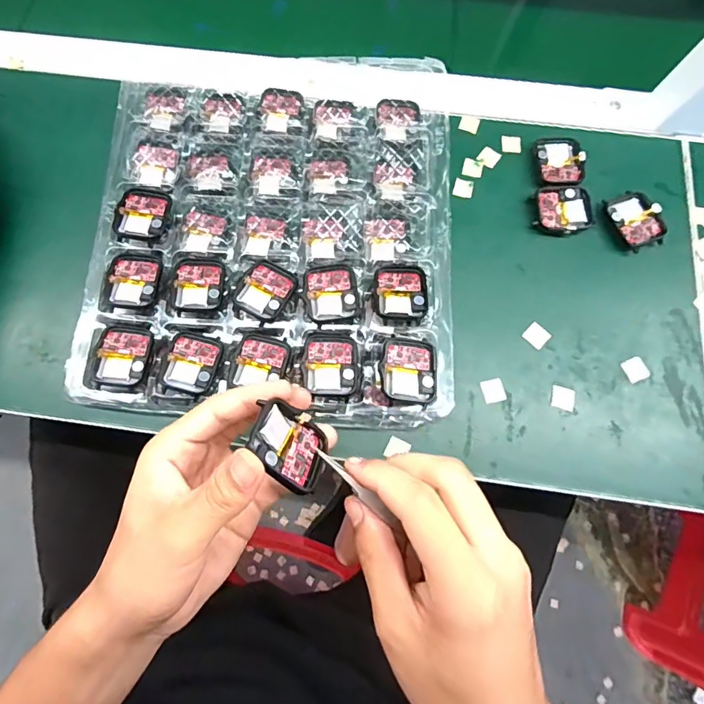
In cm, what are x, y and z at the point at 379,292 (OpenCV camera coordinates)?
(1.9, -4.5, 33.3)

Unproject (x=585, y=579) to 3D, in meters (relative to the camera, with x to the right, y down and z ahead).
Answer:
(0.479, 0.465, 1.064)

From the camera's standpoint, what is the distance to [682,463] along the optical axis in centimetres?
35.6

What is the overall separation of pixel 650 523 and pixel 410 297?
42.21 inches

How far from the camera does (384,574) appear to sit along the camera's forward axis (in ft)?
0.782

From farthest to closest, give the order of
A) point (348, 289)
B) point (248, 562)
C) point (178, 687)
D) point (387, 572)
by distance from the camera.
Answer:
1. point (248, 562)
2. point (178, 687)
3. point (348, 289)
4. point (387, 572)

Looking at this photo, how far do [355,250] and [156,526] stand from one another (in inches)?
8.96

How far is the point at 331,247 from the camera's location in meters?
0.349

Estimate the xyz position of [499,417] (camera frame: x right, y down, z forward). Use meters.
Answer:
(0.105, 0.044, 0.351)

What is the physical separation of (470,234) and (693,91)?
0.196 meters

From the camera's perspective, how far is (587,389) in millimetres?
359

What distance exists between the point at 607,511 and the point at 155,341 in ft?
3.614

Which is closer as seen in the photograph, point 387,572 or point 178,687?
point 387,572

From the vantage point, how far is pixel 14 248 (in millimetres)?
345

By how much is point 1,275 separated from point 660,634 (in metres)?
1.241

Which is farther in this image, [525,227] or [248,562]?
[248,562]

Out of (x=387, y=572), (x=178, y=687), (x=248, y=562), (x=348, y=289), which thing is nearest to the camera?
(x=387, y=572)

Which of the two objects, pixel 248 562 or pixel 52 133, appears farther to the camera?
pixel 248 562

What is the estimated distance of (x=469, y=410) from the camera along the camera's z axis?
351 millimetres

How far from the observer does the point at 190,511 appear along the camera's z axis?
22.1cm

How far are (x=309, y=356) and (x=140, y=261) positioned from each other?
0.483ft

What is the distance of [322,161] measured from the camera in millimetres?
359

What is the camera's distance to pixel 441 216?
35.0cm
